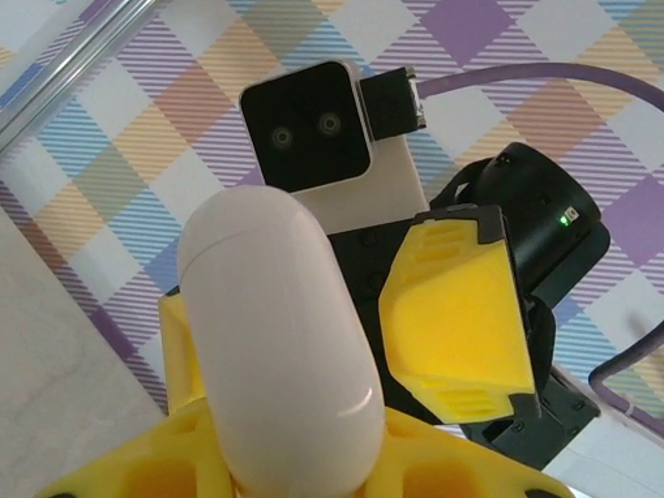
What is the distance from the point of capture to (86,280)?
2.494 ft

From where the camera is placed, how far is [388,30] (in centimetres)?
70.8

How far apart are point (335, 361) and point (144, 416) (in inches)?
25.83

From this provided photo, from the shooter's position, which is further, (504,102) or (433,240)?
(504,102)

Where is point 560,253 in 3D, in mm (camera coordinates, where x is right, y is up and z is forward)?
(106, -2, 247)

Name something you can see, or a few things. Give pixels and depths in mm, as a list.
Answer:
- smooth white charging case [275,346]: 62 mm

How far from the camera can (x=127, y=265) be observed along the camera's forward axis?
0.75 metres

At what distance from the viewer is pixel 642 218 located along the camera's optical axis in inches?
27.35

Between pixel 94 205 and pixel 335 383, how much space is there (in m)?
0.79

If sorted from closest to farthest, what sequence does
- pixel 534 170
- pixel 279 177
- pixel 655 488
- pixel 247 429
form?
pixel 247 429 < pixel 279 177 < pixel 534 170 < pixel 655 488

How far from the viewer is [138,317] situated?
0.76 m

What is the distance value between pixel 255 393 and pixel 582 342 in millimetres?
744

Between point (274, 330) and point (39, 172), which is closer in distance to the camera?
point (274, 330)

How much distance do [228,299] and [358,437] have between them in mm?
23

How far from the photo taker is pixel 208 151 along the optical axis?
29.00 inches

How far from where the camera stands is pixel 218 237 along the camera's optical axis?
6.9cm

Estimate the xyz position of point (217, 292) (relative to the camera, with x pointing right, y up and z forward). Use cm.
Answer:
(-1.5, -0.6, 6.6)

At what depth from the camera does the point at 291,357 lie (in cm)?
6.2
